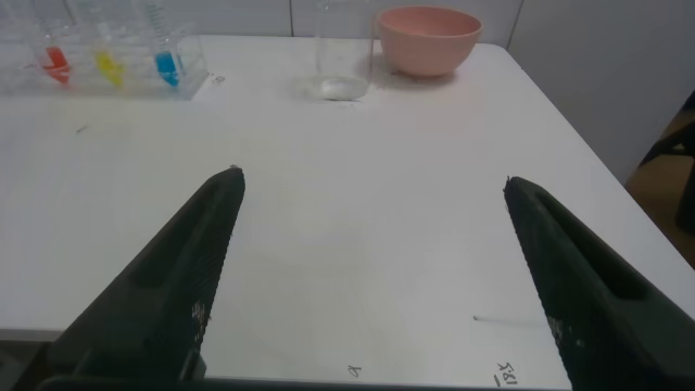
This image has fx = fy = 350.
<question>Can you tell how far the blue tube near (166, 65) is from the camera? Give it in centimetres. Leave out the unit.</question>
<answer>44.1</answer>
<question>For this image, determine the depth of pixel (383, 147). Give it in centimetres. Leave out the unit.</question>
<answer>39.0</answer>
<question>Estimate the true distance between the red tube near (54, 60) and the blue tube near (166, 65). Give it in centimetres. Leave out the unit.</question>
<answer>14.9</answer>
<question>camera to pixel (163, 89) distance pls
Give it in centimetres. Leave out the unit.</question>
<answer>46.7</answer>
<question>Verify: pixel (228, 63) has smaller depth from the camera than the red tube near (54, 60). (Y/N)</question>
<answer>N</answer>
